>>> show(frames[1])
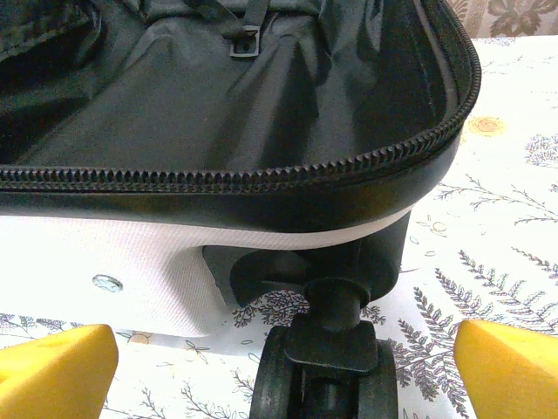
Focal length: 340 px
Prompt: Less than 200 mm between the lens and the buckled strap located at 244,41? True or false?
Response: False.

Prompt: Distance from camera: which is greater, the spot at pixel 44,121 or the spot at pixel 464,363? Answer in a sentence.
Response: The more distant is the spot at pixel 44,121.

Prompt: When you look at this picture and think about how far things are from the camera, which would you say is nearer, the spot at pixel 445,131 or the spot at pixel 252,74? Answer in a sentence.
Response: The closer one is the spot at pixel 445,131.

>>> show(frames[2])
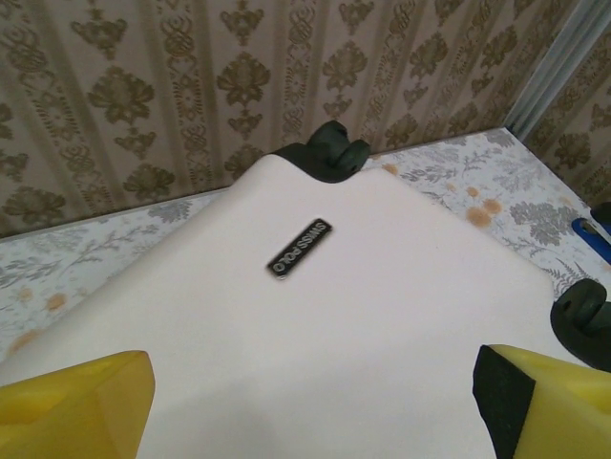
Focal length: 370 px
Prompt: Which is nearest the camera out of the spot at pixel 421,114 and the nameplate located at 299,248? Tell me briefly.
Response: The nameplate located at 299,248, I think.

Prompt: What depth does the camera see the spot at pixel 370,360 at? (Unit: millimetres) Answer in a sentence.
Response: I'd say 205 mm.

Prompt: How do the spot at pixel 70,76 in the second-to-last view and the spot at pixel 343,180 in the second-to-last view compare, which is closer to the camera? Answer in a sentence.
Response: It's the spot at pixel 343,180 in the second-to-last view.

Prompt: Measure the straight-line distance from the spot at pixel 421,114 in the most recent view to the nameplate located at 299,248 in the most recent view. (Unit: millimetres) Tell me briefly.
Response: About 495 mm.

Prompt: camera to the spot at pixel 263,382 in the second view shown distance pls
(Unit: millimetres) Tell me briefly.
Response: Looks like 193 mm.

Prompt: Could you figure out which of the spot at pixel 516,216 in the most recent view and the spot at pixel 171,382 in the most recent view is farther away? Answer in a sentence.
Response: The spot at pixel 516,216 in the most recent view is the farther one.

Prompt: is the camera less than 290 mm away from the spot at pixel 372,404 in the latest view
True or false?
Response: True.

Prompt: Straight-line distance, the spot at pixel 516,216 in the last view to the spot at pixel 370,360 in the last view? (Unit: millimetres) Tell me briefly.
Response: Close to 500 mm.

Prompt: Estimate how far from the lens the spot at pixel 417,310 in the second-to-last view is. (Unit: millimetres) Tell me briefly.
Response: Looks like 173 mm.

